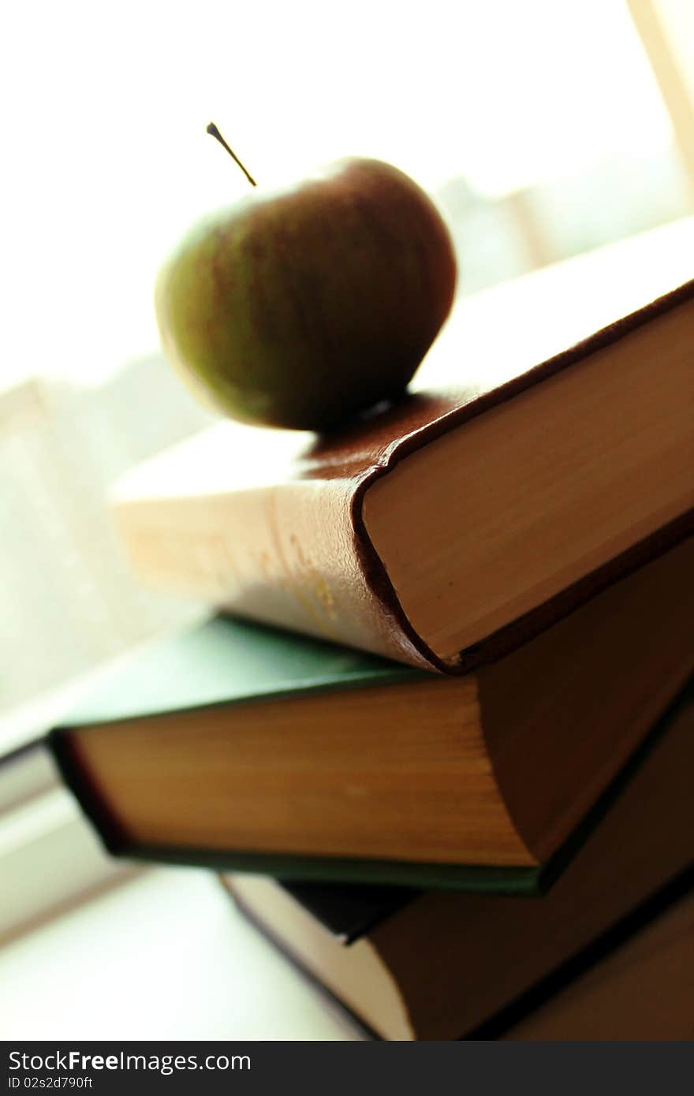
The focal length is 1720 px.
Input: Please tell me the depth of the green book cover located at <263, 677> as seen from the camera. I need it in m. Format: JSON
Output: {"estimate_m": 0.441}
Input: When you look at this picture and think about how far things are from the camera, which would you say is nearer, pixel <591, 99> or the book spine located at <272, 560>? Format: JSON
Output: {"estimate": "book spine located at <272, 560>"}
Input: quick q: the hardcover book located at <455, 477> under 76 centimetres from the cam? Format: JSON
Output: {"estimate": true}
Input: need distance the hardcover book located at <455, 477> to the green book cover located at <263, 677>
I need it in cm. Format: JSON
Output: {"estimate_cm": 9.9}
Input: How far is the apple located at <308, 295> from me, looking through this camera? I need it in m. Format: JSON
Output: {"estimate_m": 0.407}
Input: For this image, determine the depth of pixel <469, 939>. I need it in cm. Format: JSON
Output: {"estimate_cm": 41.6}
